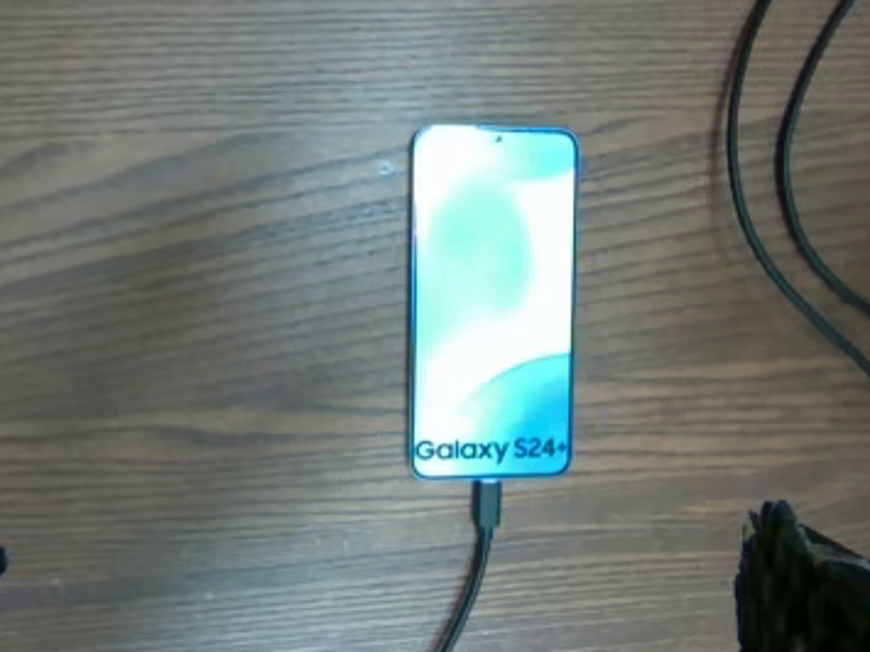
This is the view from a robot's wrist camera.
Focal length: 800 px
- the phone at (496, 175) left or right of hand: Right
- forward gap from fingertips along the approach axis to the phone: 0.268 m
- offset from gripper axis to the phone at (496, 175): Right by 0.054 m, down by 0.044 m
